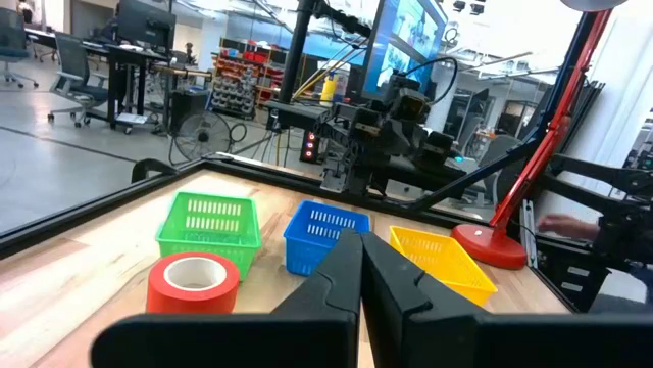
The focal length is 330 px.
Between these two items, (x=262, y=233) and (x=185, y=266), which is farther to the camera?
(x=262, y=233)

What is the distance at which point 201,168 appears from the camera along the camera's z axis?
0.713 m

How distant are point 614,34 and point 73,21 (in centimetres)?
455.4

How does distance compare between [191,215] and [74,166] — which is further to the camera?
[74,166]

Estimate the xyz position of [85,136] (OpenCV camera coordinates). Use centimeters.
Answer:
(-207.5, -43.4, 277.9)

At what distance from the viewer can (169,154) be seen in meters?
2.774

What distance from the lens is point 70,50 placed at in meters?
3.057

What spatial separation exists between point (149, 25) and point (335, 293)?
3.767 meters

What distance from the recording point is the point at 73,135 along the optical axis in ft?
9.033

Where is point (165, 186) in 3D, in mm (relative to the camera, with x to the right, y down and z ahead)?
(-295, -2, 594)

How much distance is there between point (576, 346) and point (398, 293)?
3.3 centimetres

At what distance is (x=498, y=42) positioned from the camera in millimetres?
3309

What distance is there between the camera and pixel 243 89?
377.2 cm

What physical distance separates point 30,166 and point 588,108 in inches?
153.92

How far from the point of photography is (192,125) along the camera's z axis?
3320mm

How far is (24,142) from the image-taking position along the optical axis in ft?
7.952

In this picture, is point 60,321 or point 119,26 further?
point 119,26

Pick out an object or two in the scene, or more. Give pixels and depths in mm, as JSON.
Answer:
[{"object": "yellow basket", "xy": [440, 260], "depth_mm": 506}, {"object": "tape", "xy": [192, 284], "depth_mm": 247}, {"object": "blue basket", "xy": [321, 232], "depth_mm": 531}, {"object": "green basket", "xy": [208, 224], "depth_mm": 477}, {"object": "tabletop", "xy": [70, 268], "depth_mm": 359}]
